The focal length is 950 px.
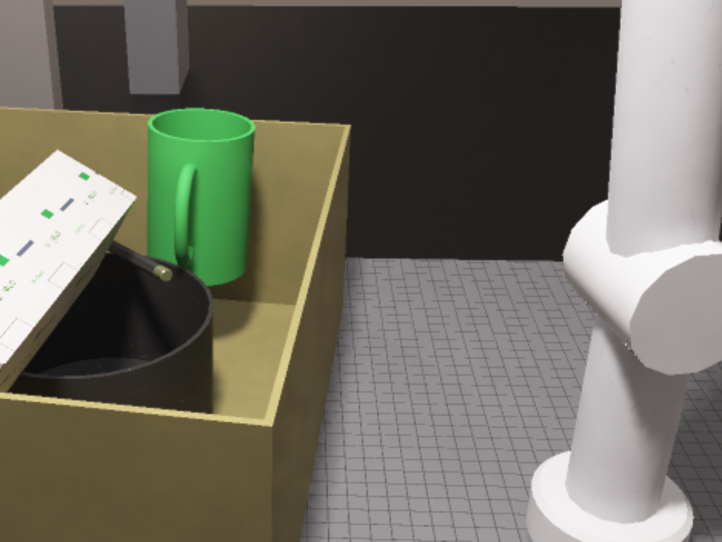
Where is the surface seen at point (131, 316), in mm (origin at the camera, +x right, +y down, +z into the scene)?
(-177, 35, 725)

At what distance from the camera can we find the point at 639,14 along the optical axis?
17.58 inches

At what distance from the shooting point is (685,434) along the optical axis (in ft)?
2.330

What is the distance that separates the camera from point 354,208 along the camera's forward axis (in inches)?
106.47

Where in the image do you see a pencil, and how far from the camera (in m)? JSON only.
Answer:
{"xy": [140, 262], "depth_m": 0.667}

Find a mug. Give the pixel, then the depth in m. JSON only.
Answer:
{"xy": [207, 190], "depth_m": 0.683}

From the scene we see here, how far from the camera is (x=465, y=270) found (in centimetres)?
92.1

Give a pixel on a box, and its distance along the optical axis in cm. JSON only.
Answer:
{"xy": [0, 284], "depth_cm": 49.5}

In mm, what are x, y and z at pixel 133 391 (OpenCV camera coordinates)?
(-139, 74, 575)

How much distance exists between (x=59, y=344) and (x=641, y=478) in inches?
16.73

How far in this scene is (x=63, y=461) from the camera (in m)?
0.428

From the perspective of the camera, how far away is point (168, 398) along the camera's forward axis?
597 mm

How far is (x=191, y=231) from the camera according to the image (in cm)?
69.6

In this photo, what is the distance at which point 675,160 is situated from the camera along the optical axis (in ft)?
1.533
